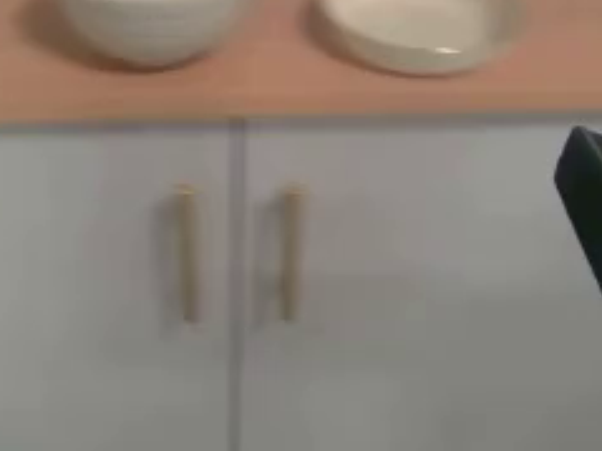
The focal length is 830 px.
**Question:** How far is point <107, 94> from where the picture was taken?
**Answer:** Close to 0.524 m.

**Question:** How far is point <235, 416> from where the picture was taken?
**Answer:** Close to 0.824 m.

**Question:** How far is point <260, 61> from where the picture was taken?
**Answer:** Close to 0.568 m.

